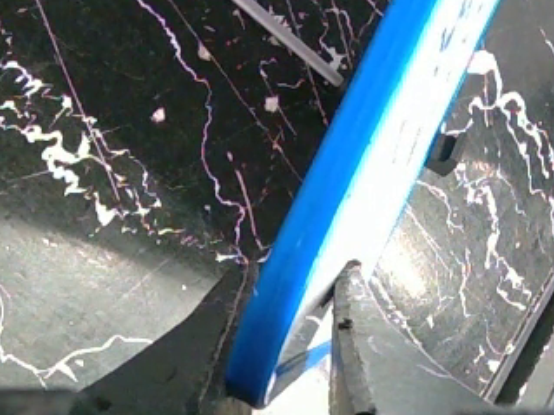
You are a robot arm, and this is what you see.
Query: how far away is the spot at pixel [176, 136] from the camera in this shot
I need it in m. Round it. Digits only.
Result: 0.23
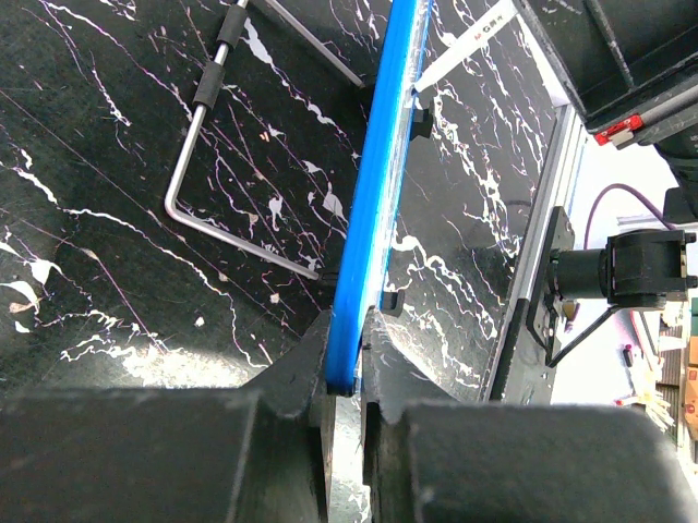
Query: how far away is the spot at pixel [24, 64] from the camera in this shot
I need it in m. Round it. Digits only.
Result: 0.17
